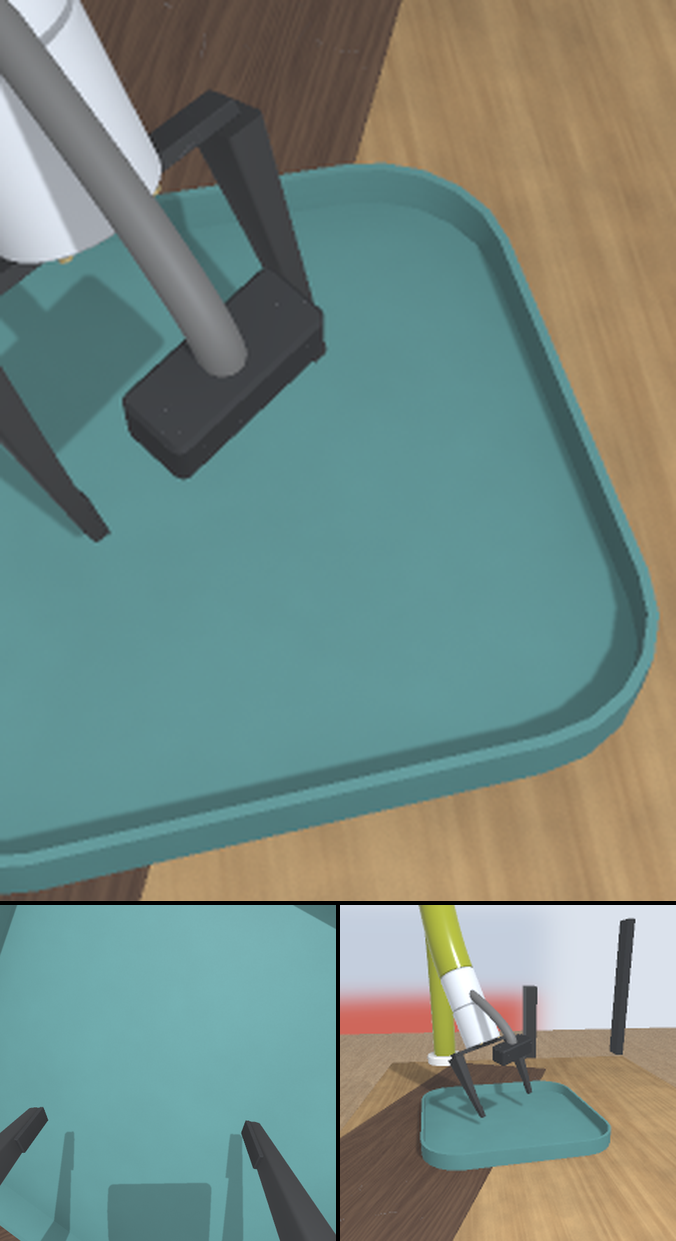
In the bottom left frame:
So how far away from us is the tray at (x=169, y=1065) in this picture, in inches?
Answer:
The camera is 4.6 in from the tray at (x=169, y=1065).
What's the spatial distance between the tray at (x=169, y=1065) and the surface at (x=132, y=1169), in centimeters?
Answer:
Estimated: 7.2 cm.
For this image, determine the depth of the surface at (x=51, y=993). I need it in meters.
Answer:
0.120 m.
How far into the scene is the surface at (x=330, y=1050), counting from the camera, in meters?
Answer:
The camera is 0.102 m from the surface at (x=330, y=1050).
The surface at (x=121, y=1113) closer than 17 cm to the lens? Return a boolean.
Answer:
true
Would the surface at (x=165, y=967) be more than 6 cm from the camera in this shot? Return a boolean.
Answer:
true
